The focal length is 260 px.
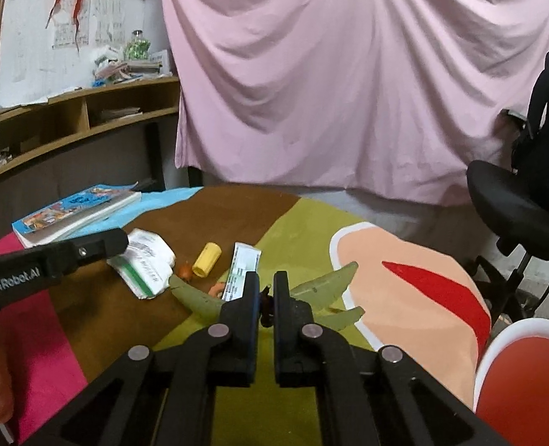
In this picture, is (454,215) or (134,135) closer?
(454,215)

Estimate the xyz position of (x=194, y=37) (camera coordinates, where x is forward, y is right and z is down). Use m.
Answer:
(0.804, -0.316, -0.750)

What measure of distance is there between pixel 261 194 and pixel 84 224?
0.247 meters

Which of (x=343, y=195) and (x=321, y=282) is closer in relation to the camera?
(x=321, y=282)

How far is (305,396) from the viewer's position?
0.113 m

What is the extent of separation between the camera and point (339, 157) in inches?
36.51

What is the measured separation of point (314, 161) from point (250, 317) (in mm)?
934

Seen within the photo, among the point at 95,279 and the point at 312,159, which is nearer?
the point at 95,279

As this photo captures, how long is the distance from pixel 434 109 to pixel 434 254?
0.737m

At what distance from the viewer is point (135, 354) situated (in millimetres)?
63

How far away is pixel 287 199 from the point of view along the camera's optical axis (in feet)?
1.006

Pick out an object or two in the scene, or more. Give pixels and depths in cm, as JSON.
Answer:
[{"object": "dark-berried green leafy sprig", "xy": [328, 284], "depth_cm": 14.3}]

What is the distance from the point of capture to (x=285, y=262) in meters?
0.208

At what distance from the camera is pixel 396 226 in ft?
3.212

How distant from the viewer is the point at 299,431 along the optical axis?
0.307 ft

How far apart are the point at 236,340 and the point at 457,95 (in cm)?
96.7

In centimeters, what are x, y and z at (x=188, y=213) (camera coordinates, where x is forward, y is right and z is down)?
(28.6, -9.9, -1.1)

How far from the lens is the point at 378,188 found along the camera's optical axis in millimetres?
910
